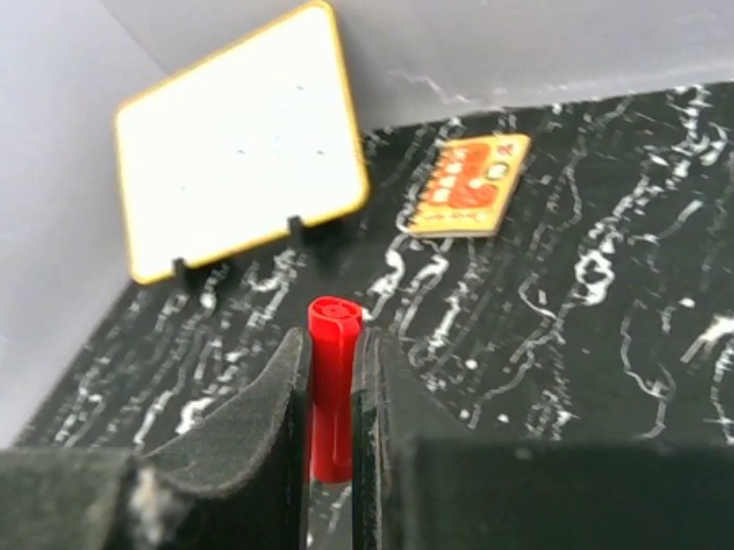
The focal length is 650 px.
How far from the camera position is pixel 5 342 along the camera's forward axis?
707 millimetres

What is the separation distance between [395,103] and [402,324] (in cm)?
27.9

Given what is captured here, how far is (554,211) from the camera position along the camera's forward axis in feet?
1.534

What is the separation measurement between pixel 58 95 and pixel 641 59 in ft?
2.012

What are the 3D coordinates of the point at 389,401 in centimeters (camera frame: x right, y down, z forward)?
(0.3, 1.9, 9.6)

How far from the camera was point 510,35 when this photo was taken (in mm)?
542

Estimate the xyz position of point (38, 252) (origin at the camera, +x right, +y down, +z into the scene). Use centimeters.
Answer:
(-37.0, -2.5, 72.6)

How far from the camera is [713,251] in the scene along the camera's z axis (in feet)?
1.238

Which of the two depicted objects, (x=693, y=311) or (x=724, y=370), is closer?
(x=724, y=370)

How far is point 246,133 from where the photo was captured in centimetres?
63.6

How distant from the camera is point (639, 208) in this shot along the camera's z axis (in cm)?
42.7

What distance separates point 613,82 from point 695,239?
187 mm

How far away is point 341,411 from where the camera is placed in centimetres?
13.8

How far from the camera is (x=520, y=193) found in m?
0.500

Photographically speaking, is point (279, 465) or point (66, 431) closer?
point (279, 465)

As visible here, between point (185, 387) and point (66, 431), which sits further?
point (66, 431)

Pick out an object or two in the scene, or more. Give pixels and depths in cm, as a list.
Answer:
- red cap (330, 378): 13.7 cm

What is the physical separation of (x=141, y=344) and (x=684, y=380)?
1.708 feet
